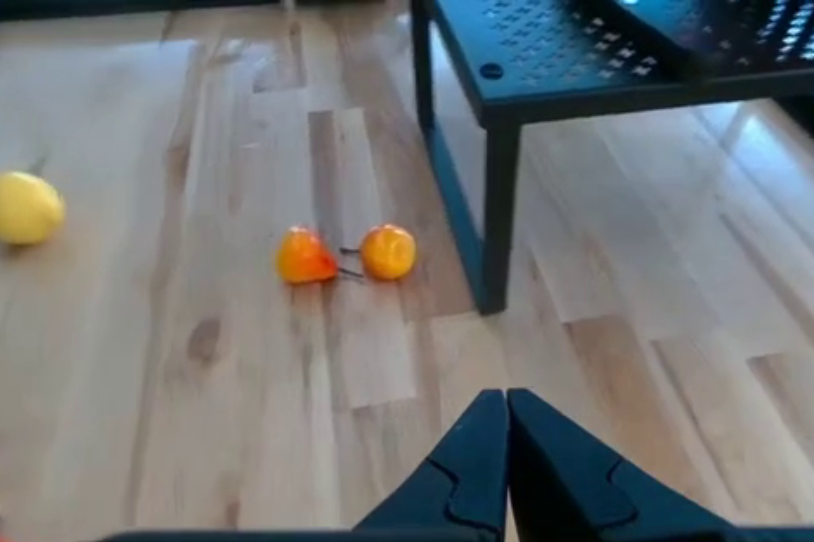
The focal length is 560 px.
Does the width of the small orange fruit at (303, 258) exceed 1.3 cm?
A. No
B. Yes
B. Yes
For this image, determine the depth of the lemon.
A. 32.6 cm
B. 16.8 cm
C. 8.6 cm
A. 32.6 cm
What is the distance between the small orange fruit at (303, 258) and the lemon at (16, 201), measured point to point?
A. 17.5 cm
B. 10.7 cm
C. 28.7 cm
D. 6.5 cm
A. 17.5 cm
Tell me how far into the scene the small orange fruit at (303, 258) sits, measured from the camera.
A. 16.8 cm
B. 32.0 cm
B. 32.0 cm
